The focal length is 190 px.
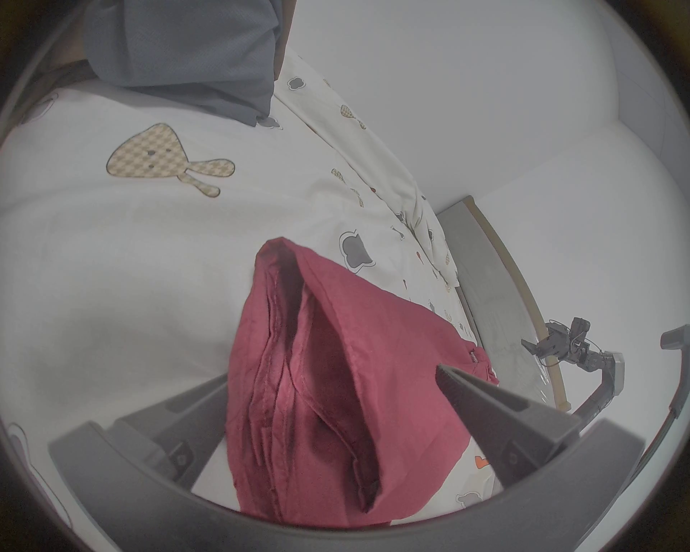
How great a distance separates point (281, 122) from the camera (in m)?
0.228

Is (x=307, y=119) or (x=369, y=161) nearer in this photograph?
(x=307, y=119)

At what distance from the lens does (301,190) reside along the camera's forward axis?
6.95 inches

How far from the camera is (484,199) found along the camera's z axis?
1.208 m

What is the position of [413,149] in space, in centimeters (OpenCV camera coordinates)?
(37.7, -70.3, 86.6)

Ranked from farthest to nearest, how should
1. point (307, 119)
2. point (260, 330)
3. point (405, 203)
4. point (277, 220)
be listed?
point (405, 203)
point (307, 119)
point (277, 220)
point (260, 330)

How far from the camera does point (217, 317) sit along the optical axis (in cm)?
7.3

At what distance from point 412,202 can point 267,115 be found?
1.491 ft

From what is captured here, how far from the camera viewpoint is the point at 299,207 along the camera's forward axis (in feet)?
0.520

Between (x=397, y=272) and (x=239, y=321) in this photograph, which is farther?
(x=397, y=272)

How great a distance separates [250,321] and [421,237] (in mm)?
614

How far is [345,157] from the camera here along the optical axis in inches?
15.40

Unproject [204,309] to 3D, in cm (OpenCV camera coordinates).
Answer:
(-6.2, 1.4, 7.0)

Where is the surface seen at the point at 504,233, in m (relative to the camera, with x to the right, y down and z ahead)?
(1.142, -0.310, 1.057)

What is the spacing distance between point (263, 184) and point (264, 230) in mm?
51

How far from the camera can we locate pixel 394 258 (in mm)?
311

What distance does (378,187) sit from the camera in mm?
458

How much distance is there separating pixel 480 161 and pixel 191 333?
1.514 metres

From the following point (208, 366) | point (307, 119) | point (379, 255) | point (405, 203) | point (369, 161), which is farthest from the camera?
point (405, 203)

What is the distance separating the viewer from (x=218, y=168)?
0.106 metres

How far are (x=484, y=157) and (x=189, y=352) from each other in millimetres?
1531

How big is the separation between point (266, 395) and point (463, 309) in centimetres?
112.3

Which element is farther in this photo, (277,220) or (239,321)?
(277,220)
